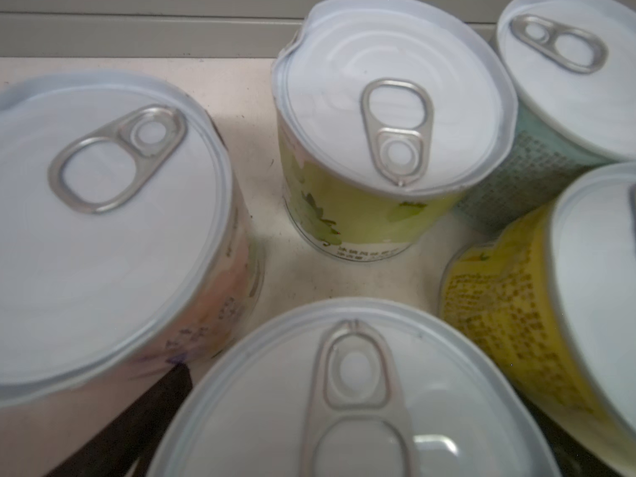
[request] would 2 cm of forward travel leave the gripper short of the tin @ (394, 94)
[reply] Yep.
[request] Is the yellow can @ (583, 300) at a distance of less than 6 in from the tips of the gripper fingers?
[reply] Yep.
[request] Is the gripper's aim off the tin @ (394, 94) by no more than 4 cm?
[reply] Nope.
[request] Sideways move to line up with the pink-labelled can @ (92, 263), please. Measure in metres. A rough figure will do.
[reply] left: 0.05
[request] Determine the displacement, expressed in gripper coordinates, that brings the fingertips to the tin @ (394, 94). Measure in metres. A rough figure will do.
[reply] right: 0.02; up: 0.08; forward: 0.03
